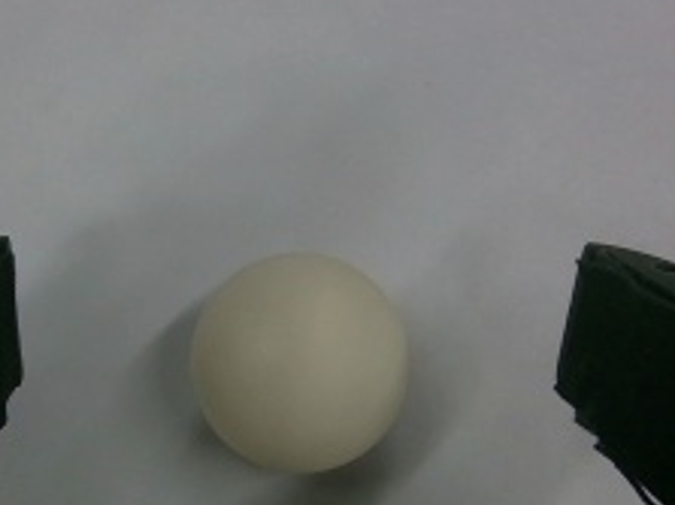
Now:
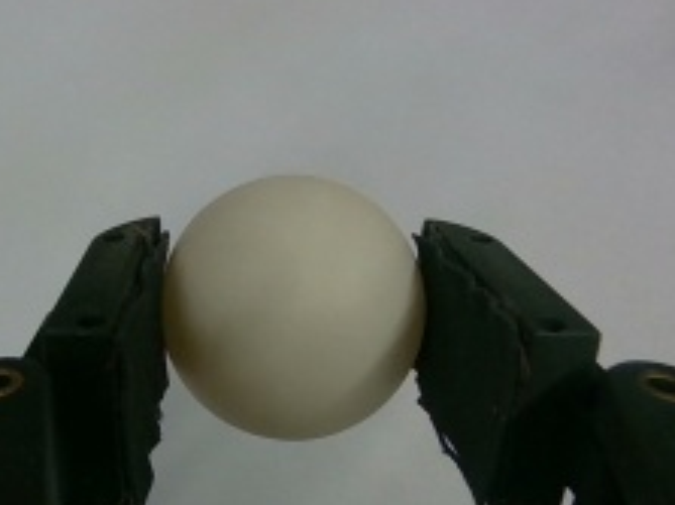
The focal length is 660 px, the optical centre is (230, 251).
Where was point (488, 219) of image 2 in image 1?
[616, 132]
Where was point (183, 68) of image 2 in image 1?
out of view
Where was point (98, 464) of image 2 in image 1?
on the gripper
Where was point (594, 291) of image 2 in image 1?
out of view
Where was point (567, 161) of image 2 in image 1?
out of view
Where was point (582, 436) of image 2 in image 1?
on the gripper
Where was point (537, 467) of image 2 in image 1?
on the gripper
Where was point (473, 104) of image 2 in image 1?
out of view
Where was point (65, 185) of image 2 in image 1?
out of view
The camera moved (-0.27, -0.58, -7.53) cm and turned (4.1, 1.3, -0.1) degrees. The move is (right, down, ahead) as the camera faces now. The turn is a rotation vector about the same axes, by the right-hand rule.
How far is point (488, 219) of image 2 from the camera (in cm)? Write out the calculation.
Match in image 1: (616, 132)
Lens distortion: small
Corrected for the turn = (616, 132) rotated by (-4.1, -1.3, 0.1) degrees = (593, 182)
Parallax in x = 593 - 488 = 105 px
Pixels from centre = 593 - 230 = 363 px
Depth = (focal length * move right - pixels from centre * move ahead) / parallax = (660 * (-0.27) - 363 * (-7.53)) / 105 = (-178.2 - (-2733.39)) / 105 = 2555.19 / 105 = 24.3 cm
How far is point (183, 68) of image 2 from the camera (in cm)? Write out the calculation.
Match in image 1: out of view, so can't triangulate
Depth by eye: about 28.0 cm
